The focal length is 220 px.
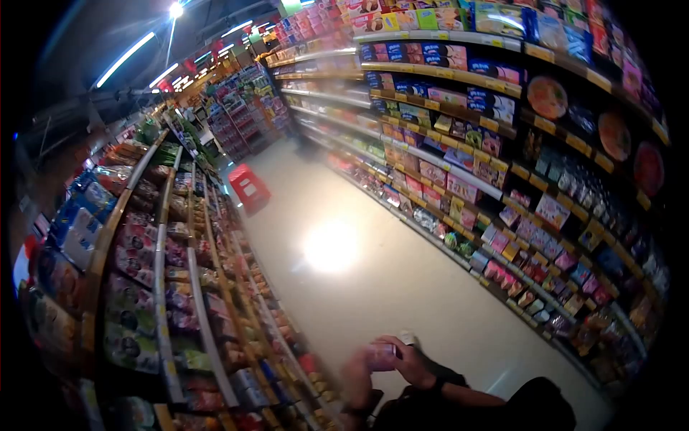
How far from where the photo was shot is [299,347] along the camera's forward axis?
4.243 ft

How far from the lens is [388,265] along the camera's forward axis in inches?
82.21

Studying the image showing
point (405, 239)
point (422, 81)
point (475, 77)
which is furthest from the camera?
point (405, 239)

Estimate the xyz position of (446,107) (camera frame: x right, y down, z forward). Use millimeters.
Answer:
(449, -479, 815)

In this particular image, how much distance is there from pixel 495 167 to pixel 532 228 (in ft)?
1.161

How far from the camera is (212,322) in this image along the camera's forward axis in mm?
768

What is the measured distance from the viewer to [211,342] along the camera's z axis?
0.602 m

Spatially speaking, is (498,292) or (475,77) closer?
(475,77)

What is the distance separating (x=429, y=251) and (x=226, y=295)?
1511mm

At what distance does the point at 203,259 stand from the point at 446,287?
1.755 m

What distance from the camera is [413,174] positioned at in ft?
4.585

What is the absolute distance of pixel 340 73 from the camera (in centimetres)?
124.5

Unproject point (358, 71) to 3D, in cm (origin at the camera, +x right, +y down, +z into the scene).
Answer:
(8.2, -86.4, 111.4)

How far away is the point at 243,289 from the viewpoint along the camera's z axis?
1314mm

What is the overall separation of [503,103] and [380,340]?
0.867 metres

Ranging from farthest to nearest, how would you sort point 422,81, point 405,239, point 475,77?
point 405,239
point 422,81
point 475,77

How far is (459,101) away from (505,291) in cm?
118.8

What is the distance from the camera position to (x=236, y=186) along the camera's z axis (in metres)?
2.390

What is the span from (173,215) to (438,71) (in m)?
1.557

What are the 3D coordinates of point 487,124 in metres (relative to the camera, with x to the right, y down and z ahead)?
(0.570, -0.366, 0.689)

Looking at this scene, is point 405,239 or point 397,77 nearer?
point 397,77

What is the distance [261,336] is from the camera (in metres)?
1.024

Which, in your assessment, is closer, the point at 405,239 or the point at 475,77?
the point at 475,77
